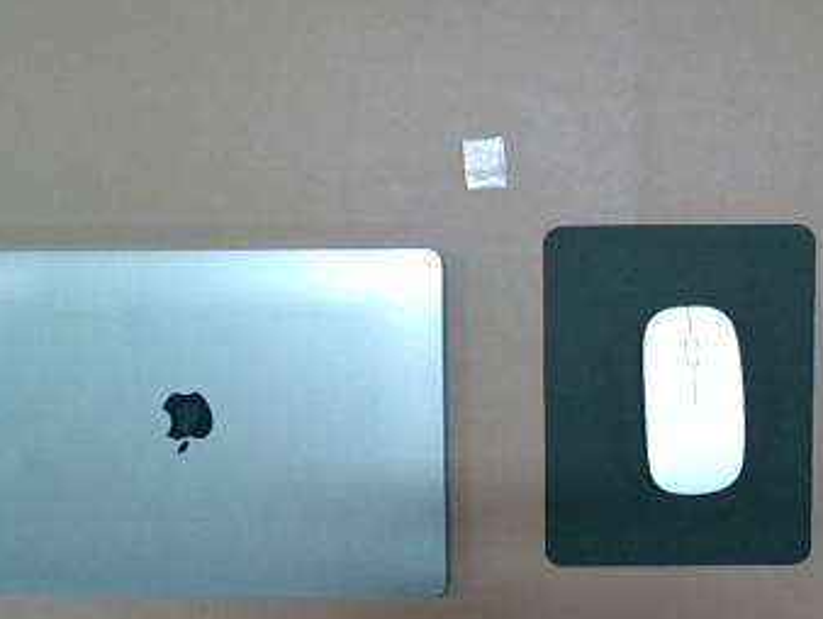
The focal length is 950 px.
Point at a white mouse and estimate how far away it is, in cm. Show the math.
Position in the image: (692, 359)
Opposite edges: (690, 308), (697, 493)
Apparent size = sqrt((697 - 690)^2 + (493 - 308)^2) = 185 px
True size: about 11.2 cm
Distance from the camera = focal length * true size / apparent size = 950 * 11.2 / 185 = 57.5 cm
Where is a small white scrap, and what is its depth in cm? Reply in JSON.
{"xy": [480, 152], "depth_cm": 56.1}
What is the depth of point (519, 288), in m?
0.567
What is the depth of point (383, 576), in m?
0.571
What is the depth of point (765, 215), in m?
0.562
